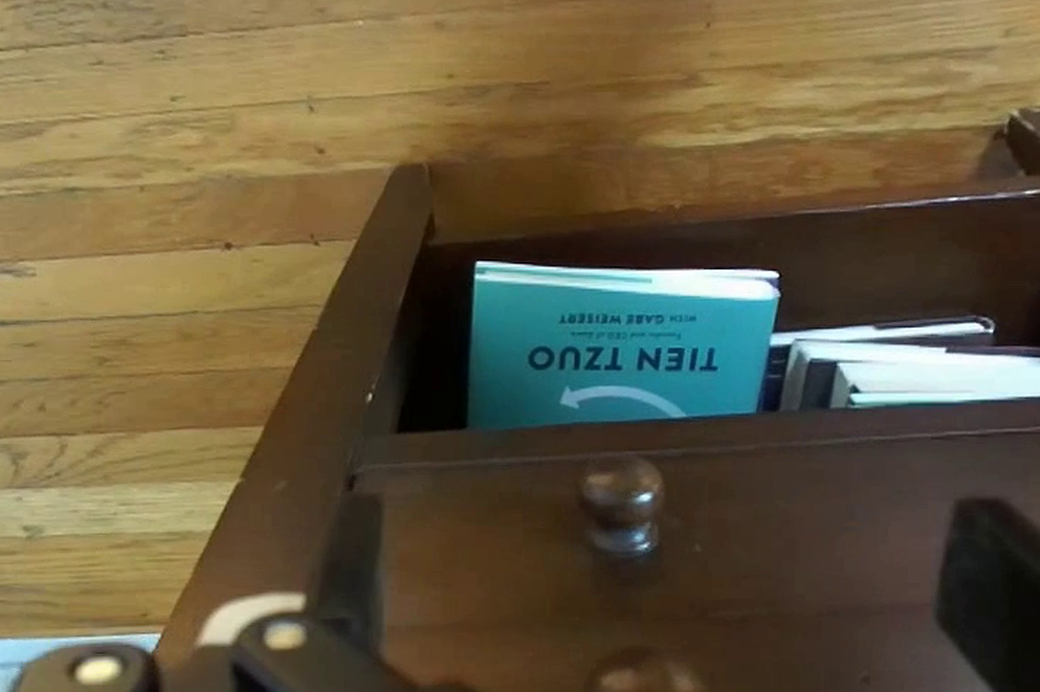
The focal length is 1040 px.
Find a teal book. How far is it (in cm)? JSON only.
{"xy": [624, 345], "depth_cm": 56.8}
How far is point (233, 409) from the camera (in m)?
0.883
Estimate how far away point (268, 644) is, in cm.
11.2
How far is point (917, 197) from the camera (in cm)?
58.8
